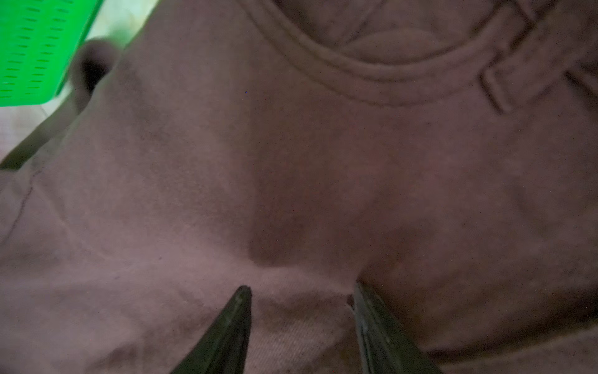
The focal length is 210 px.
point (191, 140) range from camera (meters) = 0.106
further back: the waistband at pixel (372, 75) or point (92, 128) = point (92, 128)
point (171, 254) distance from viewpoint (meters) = 0.115
